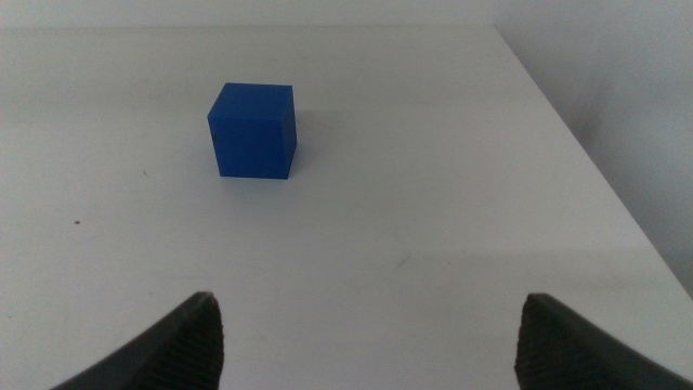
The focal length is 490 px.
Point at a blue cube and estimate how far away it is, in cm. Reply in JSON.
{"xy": [251, 118], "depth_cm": 33.4}
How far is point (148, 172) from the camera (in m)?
0.375
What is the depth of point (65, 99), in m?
0.464
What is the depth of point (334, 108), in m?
0.452
